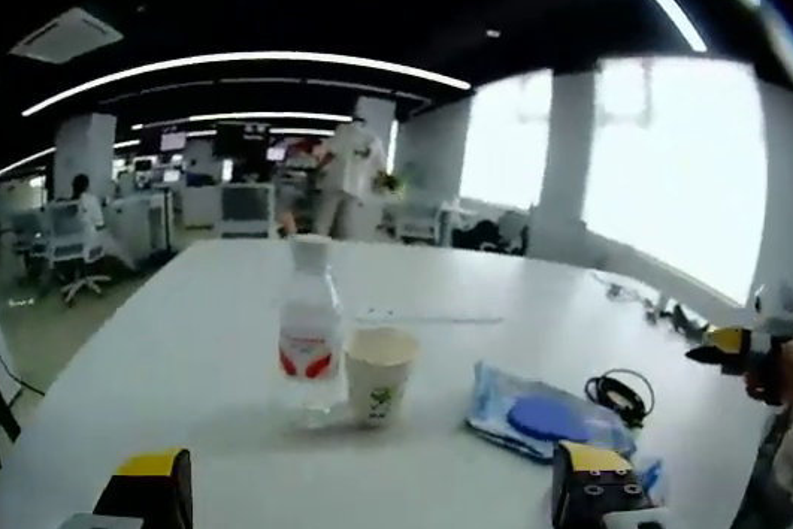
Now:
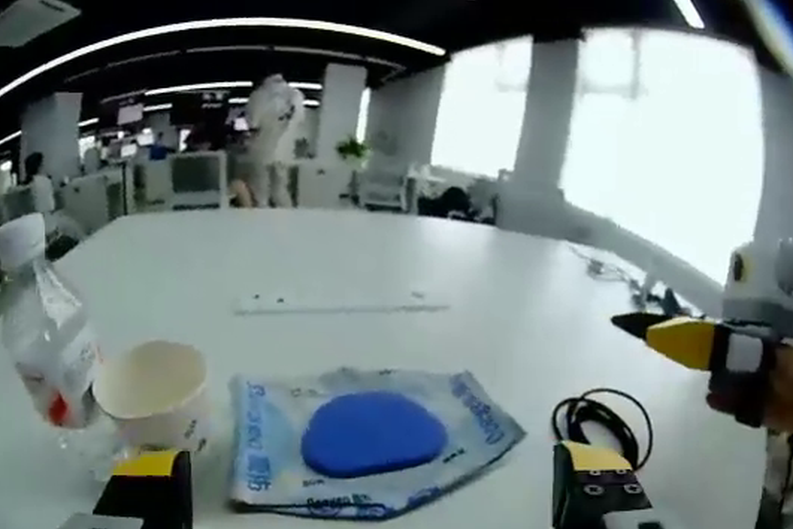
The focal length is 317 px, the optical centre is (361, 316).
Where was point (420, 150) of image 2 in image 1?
[449, 182]
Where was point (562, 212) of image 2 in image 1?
[586, 242]
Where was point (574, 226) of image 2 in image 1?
[597, 255]
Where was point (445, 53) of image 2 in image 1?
[470, 87]
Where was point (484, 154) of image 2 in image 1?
[511, 186]
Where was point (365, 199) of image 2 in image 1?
[401, 231]
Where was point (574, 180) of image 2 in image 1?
[595, 209]
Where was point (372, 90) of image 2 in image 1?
[400, 123]
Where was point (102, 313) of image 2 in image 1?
[241, 318]
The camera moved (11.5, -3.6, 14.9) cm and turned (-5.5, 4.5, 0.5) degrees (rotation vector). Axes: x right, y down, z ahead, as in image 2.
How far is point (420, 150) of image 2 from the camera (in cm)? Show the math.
In image 1: (449, 182)
Lens distortion: too large to triangulate
Depth ≈ 432.2 cm
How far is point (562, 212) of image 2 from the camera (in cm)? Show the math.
In image 1: (586, 242)
Lens distortion: too large to triangulate
Depth ≈ 131.6 cm
